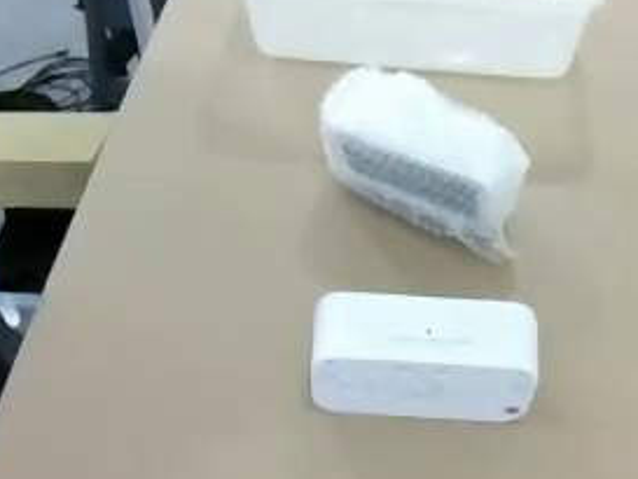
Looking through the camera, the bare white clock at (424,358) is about 0.482 m away.
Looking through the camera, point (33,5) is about 2.558 m away.
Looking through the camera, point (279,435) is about 0.528 m away.
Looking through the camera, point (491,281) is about 0.608 m away.
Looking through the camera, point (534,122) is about 0.723 m away.
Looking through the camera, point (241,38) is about 0.811 m away.
